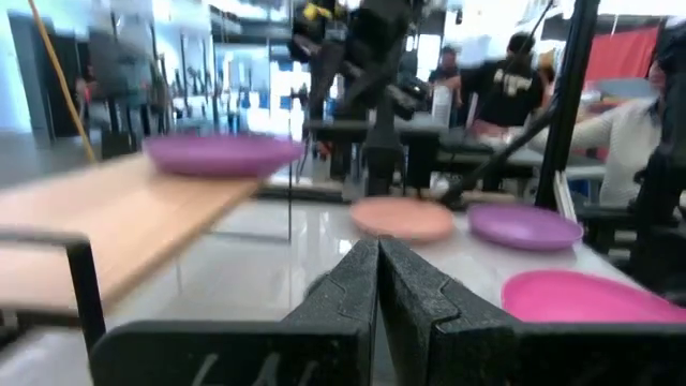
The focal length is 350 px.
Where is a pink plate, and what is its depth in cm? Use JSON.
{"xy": [563, 296], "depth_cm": 42.9}
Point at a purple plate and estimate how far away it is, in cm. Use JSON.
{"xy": [530, 228], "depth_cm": 64.5}
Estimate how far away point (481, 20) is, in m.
3.85
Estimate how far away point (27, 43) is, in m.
4.07
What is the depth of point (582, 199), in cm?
80.8
